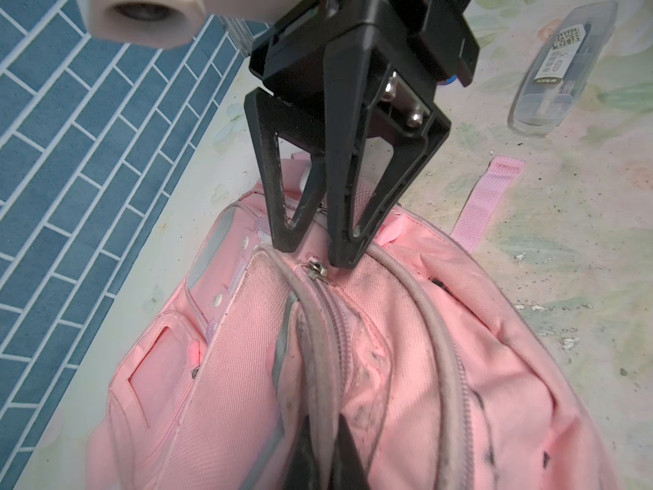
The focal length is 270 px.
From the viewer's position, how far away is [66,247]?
17.61 inches

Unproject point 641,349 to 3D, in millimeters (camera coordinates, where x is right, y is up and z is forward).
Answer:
(199, -61, 172)

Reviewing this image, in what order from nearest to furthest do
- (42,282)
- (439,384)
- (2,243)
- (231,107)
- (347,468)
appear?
(347,468)
(439,384)
(2,243)
(42,282)
(231,107)

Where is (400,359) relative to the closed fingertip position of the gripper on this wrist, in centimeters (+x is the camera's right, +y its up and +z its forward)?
(3.2, 1.6, 1.7)

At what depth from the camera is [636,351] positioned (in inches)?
6.79

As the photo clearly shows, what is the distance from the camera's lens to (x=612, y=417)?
162 millimetres

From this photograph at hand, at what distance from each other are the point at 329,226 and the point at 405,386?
63 millimetres

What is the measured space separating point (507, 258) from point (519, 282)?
22mm

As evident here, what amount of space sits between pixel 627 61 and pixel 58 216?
73.4 cm

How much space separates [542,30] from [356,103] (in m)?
0.374

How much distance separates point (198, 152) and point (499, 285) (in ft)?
1.947

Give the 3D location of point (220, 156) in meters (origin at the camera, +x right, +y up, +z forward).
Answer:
(-0.206, 0.157, 0.540)

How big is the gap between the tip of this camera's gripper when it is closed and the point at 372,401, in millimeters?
20

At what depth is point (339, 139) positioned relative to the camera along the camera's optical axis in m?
0.100

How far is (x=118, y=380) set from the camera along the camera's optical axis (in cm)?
28.8

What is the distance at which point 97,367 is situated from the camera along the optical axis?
412 millimetres

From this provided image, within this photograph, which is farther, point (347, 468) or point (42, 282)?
point (42, 282)

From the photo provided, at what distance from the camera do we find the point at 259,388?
13.9 centimetres

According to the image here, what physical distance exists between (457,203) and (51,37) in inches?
24.45

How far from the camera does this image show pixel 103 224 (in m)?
0.491

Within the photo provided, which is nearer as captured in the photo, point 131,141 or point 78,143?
point 78,143

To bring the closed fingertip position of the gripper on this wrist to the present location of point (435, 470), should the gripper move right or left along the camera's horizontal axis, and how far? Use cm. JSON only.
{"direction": "right", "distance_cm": 3.7}

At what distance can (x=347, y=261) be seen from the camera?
0.384 feet

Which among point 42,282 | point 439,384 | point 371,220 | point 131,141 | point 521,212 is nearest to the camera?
point 439,384

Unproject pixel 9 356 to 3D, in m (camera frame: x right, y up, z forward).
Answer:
(-0.477, -0.155, 0.392)

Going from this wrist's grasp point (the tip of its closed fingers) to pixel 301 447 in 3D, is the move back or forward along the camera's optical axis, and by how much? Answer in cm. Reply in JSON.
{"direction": "back", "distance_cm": 1.7}
